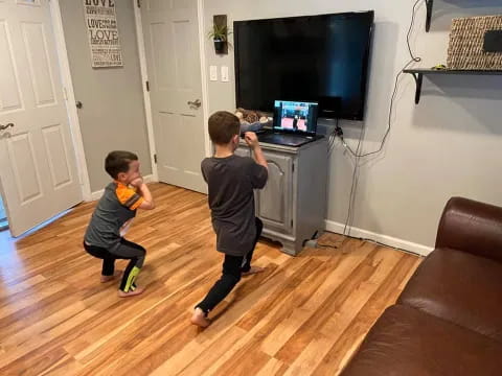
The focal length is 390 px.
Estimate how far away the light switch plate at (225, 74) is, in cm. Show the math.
Edge pixels: (224, 65), (224, 82)
Physical size ≈ 14.5 cm
Size in the image = 82 - 65 = 17 px
Distance from the camera = focal length * physical size / size in the image = 390 * 14.5 / 17 = 332.6 cm
